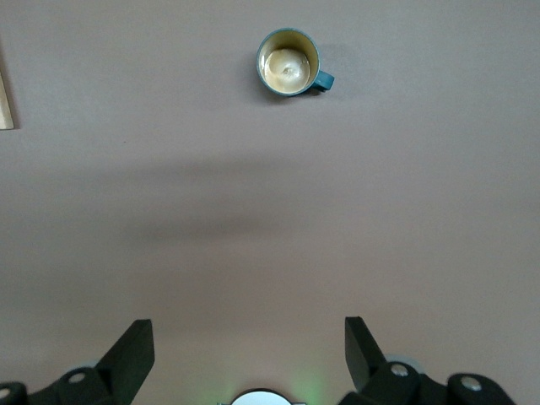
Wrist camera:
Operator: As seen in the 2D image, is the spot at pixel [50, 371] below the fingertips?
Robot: Yes.
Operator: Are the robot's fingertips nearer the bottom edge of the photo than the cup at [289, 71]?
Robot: Yes.
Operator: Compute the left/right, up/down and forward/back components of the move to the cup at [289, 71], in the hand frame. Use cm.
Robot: Roughly 4.2 centimeters to the right, 22.6 centimeters up and 37.5 centimeters forward.
